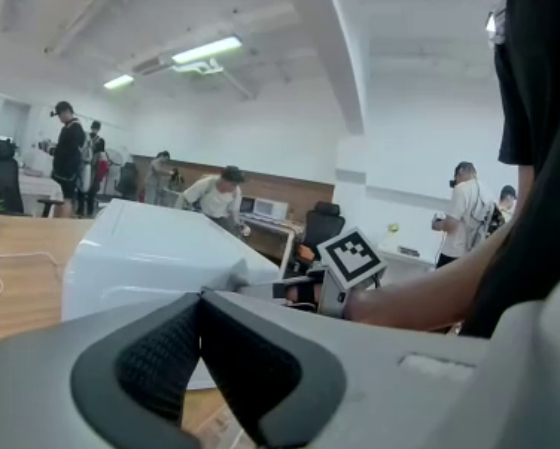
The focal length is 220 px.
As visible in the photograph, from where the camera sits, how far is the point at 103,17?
1.798m

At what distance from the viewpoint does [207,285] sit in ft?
1.058

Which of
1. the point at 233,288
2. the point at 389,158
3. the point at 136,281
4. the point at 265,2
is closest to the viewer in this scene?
the point at 136,281

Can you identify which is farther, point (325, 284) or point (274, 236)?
point (274, 236)

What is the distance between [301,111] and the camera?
133.74 inches

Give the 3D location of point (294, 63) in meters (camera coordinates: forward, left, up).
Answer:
(2.985, -0.364, 2.388)

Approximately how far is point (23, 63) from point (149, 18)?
362.6 centimetres

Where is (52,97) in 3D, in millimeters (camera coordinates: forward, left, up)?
(2857, 5061, 2805)

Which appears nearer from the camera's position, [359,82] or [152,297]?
[152,297]

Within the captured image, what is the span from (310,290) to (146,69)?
403.3cm

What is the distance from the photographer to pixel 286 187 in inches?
140.18

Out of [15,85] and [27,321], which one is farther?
[15,85]

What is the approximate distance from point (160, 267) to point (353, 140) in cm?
334.7

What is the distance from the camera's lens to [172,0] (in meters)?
1.782

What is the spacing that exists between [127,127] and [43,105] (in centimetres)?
230.0

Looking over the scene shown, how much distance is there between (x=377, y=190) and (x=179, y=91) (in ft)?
14.456

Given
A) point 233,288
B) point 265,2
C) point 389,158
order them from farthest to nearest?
point 389,158 > point 265,2 > point 233,288

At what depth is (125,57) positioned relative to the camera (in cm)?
302.4

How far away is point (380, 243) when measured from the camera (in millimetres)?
3092

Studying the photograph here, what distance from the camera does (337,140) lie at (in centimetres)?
327.1

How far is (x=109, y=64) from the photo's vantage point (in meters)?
3.155

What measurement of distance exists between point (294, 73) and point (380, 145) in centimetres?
174.6

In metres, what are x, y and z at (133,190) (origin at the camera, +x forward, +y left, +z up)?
(4.707, 3.563, 0.753)
